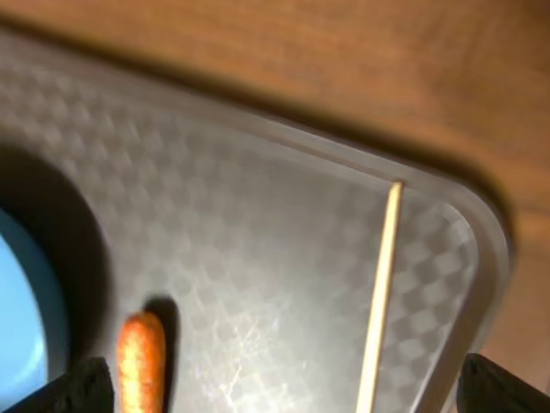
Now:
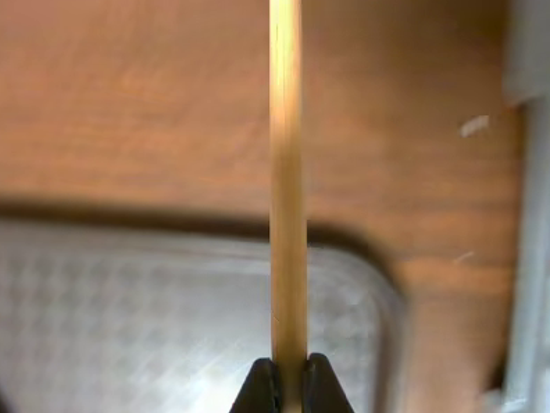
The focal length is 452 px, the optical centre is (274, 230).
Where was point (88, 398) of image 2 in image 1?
[180, 265]
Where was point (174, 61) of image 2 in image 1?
out of view
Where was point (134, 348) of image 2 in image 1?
[234, 230]
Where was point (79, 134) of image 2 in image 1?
[236, 10]
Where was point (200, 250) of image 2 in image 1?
[324, 153]
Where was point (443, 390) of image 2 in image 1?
[525, 351]
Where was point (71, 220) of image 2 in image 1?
[206, 94]
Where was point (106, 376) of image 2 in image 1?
[202, 249]
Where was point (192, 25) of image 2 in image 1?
out of view
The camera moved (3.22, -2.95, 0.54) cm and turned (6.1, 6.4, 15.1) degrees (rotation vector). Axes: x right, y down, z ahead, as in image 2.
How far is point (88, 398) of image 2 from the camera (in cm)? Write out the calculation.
In image 1: (180, 265)
Lens distortion: small
Without the rotation = (180, 265) rotated by (-6.1, -6.4, -15.1) degrees = (144, 347)
Parallax in x = 144 - 88 = 56 px
Pixels from centre = 144 - 274 = -130 px
Depth = (focal length * move right - pixels from centre * move ahead) / parallax = (452 * 3.22 - (-130) * 0.54) / 56 = (1455.44 - (-70.2)) / 56 = 1525.64 / 56 = 27.2 cm
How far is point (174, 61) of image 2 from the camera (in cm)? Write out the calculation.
In image 1: out of view, so can't triangulate
Depth by eye ~ 24.7 cm
